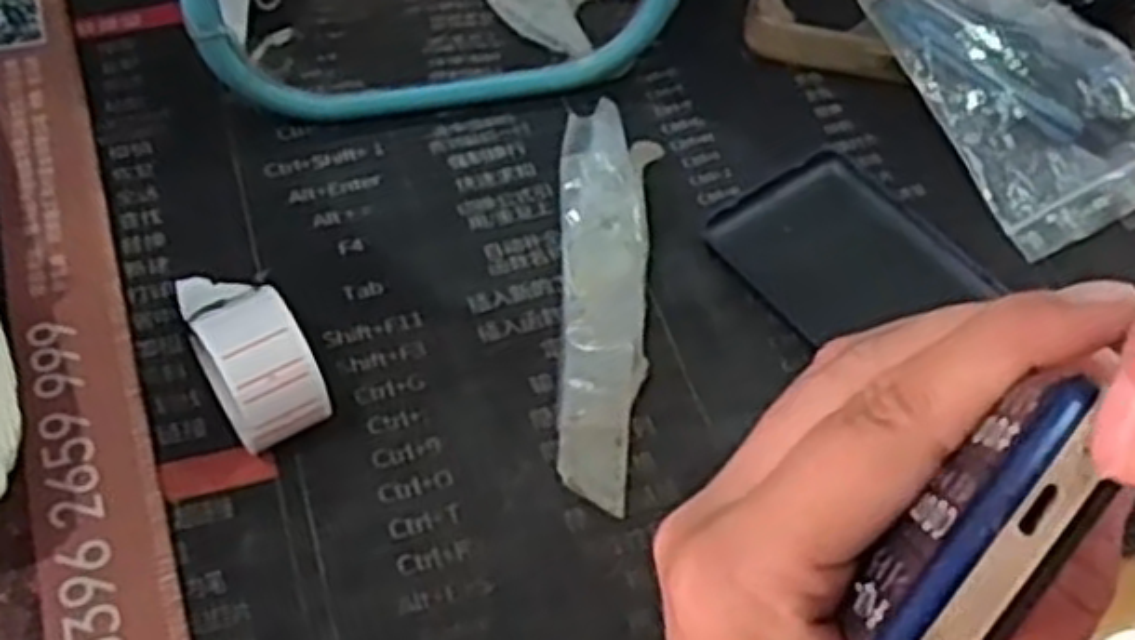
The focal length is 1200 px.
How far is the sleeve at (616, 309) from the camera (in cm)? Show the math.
Edge pixels: (616, 103), (587, 500)
True size: about 11.3 cm
Size in pixels = sqrt((616 - 587)^2 + (500 - 103)^2) = 398 px
Distance from the camera = focal length * true size / size in pixels = 1200 * 11.3 / 398 = 34.1 cm
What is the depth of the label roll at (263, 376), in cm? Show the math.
Edge pixels: (191, 276), (275, 444)
True size: about 4.9 cm
Size in pixels = sqrt((275 - 191)^2 + (444 - 276)^2) = 188 px
Distance from the camera = focal length * true size / size in pixels = 1200 * 4.9 / 188 = 31.3 cm
